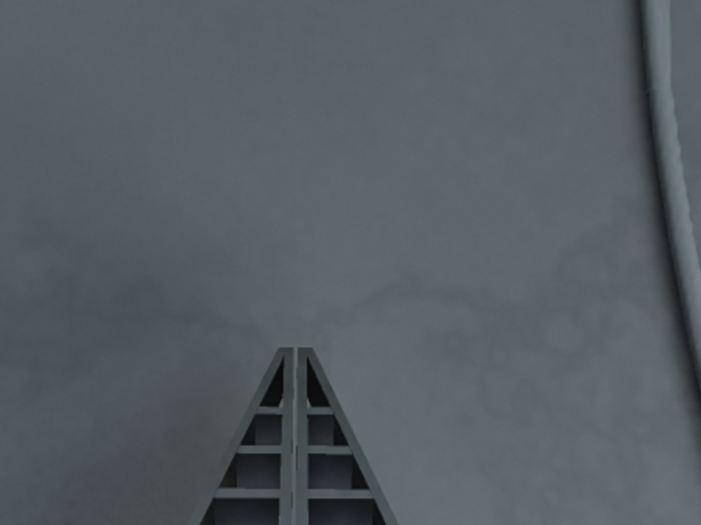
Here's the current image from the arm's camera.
Is point 260,357 less than 2 cm away from the gripper tips or not?
Answer:
no
How much do the fingers need to go left or right to get in line with point 645,346?
Answer:
8.6 cm to the right
If we only count the gripper's forward direction, how far is point 645,346 from the fingertips?
Answer:
around 4.5 cm
